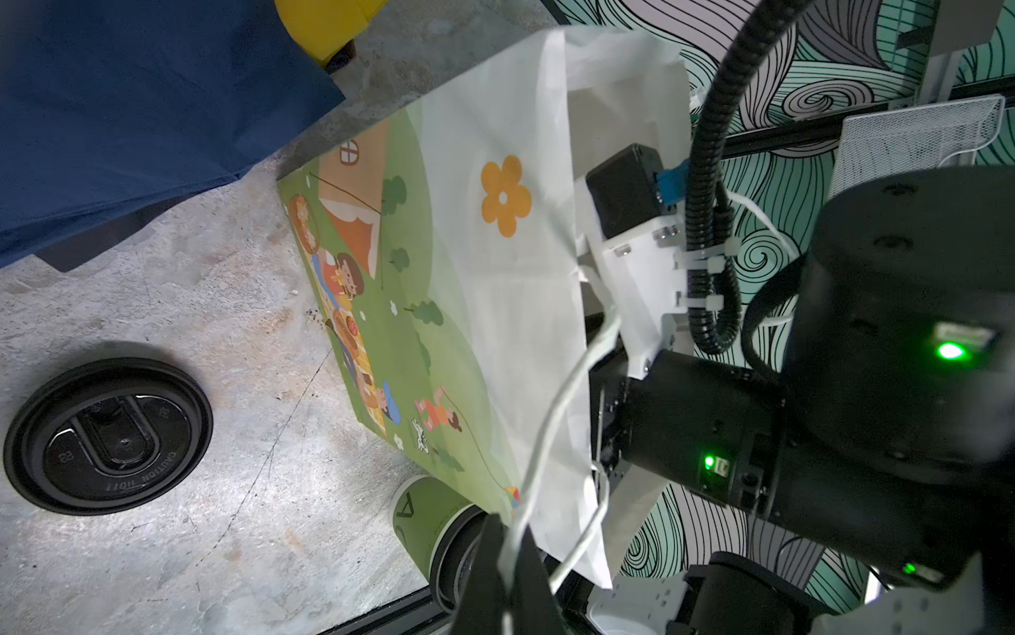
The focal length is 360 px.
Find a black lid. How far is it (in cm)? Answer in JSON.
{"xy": [111, 433], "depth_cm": 21.7}
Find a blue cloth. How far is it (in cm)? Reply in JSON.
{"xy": [153, 96], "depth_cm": 18.7}
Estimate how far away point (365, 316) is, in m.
0.237
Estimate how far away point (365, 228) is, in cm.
19.9
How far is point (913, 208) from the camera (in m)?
0.095
